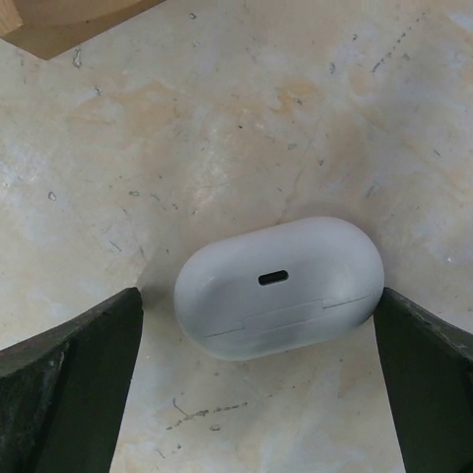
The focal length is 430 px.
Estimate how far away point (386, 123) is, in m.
0.142
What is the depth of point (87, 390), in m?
0.101
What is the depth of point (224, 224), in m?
0.148
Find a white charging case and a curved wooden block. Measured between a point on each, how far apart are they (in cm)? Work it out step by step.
White charging case: pixel (279, 288), depth ≈ 12.8 cm
Curved wooden block: pixel (43, 25), depth ≈ 11.9 cm
Difference in the image plane ≈ 10.0 cm
Depth difference = 12.8 − 11.9 = 0.9 cm
Total distance = √(difference in the image plane² + depth difference²) = √(10.0² + 0.9²) = 10.0 cm
